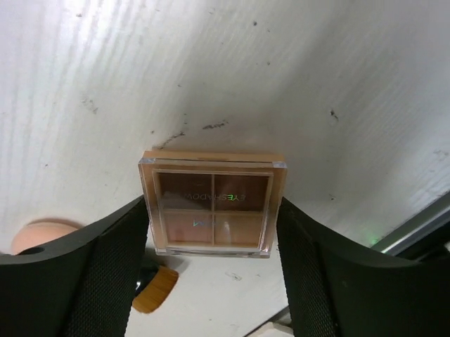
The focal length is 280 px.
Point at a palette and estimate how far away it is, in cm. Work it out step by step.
Location: (213, 203)
Edges: (145, 200), (277, 207)
Apparent span = √((277 − 145)² + (207 − 200)²) = 132 px
Physical span ≈ 6.6 cm
Distance = focal length × physical span ÷ apparent span = 280 × 6.6 ÷ 132 = 14.0 cm
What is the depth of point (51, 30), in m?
0.106
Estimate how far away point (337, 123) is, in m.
0.125
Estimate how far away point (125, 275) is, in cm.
11.1
